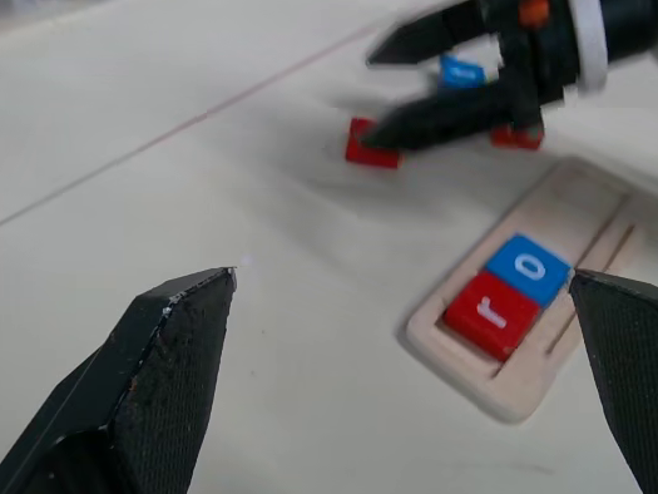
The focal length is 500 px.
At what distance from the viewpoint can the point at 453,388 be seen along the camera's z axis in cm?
18.6

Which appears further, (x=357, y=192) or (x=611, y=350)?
(x=357, y=192)

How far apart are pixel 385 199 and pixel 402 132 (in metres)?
0.035

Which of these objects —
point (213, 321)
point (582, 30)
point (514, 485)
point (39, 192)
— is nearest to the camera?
point (213, 321)

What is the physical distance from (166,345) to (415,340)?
140 millimetres

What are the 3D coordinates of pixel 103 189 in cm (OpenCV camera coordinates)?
(-10.5, -2.7, 23.6)

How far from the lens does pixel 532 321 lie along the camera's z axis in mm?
201

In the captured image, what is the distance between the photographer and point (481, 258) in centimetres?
22.5

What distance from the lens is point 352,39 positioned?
1.111 ft

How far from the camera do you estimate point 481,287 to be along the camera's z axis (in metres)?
0.209

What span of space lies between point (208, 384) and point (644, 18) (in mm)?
221

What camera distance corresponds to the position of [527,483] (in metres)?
0.164

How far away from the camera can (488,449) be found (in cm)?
17.2

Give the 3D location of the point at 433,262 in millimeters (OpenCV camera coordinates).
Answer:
(48, 7, 224)

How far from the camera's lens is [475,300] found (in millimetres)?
204

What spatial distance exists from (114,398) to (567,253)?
22.1 cm

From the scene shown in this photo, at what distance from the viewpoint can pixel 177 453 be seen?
74 millimetres

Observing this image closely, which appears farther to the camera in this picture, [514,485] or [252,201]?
[252,201]

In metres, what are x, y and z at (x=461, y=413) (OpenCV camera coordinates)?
(0.049, 0.062, 0.180)

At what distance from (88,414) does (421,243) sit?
7.35 inches

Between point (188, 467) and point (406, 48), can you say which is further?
point (406, 48)

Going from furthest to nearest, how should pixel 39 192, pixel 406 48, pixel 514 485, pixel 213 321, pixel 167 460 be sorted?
pixel 406 48 → pixel 39 192 → pixel 514 485 → pixel 213 321 → pixel 167 460

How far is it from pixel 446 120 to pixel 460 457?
13.8 centimetres
